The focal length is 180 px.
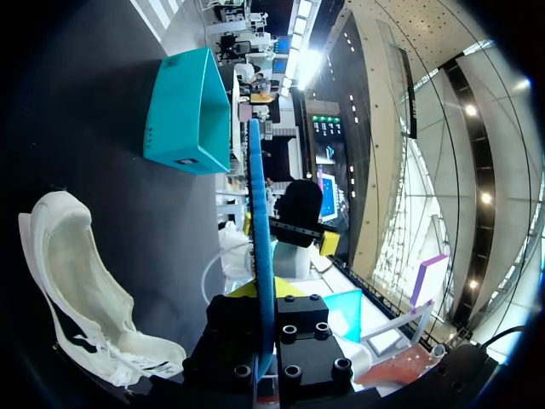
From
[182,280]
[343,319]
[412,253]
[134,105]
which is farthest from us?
[412,253]

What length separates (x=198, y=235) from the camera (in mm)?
677

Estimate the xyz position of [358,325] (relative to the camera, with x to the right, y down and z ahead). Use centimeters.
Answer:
(76.5, 102.4, 119.6)

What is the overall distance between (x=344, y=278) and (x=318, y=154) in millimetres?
4555

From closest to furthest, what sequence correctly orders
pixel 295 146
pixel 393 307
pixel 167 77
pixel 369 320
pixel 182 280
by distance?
pixel 167 77 < pixel 182 280 < pixel 369 320 < pixel 393 307 < pixel 295 146

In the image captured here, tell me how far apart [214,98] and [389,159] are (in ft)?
20.153

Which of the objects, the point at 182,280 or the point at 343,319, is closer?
the point at 182,280

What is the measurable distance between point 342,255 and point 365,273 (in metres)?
1.245

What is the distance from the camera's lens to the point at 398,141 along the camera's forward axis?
4.533 m

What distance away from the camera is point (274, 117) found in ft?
19.946

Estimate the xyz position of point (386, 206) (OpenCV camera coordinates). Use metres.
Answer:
(3.961, -0.077, 5.277)

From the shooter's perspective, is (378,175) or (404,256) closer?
(404,256)

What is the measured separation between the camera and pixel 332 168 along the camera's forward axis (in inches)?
259.93

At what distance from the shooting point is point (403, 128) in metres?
4.239

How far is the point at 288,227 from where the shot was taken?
283 millimetres

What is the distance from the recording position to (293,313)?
68mm

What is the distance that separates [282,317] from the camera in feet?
0.225

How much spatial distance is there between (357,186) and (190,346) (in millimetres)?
6855

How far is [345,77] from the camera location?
210.92 inches

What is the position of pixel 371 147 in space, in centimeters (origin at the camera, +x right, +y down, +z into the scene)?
(341.1, -206.1, 515.4)

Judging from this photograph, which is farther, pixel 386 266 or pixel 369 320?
pixel 386 266

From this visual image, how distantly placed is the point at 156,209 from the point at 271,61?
256.18 inches

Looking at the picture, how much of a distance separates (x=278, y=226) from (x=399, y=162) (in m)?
6.345
